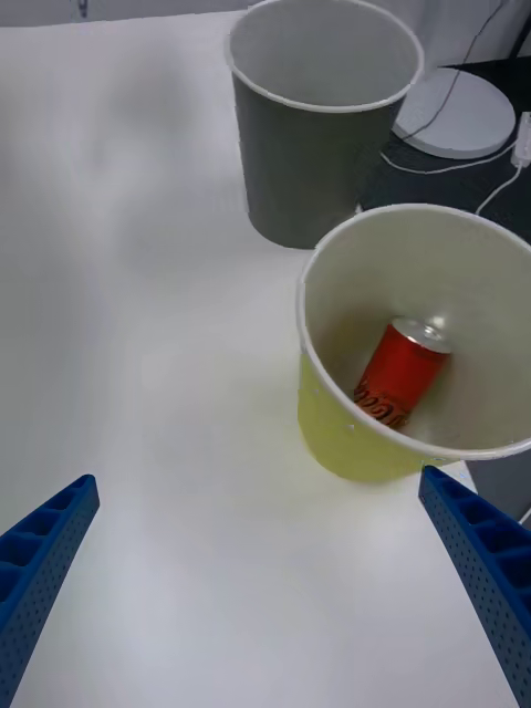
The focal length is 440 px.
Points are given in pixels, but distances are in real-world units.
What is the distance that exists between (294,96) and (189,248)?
0.816ft

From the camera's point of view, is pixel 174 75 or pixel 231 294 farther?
pixel 174 75

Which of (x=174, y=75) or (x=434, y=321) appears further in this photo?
(x=174, y=75)

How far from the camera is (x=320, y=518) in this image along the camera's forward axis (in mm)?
467

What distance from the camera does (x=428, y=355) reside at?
1.372ft

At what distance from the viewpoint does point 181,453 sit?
0.49 m

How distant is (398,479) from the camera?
469 mm

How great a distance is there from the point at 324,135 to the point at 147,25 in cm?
68.5

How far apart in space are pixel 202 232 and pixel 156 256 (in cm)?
7.8

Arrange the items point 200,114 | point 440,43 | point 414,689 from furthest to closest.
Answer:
point 440,43, point 200,114, point 414,689

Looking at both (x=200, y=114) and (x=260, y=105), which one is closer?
(x=260, y=105)

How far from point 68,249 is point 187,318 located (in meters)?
0.20

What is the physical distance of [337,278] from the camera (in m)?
0.39

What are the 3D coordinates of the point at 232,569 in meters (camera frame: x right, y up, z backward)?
(-0.029, -0.216, -0.441)

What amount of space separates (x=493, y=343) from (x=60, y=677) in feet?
1.62

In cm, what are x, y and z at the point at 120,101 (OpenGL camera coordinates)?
(-24.9, 45.3, -76.0)

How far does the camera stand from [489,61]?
7.573ft

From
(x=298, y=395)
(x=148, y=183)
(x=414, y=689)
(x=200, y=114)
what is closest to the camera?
(x=414, y=689)

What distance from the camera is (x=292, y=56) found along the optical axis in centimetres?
54.1

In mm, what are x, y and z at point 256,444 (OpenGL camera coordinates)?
(-6, -100, -501)

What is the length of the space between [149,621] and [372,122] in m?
0.55

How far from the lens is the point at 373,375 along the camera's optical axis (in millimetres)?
450

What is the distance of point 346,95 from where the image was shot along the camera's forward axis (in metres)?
0.57
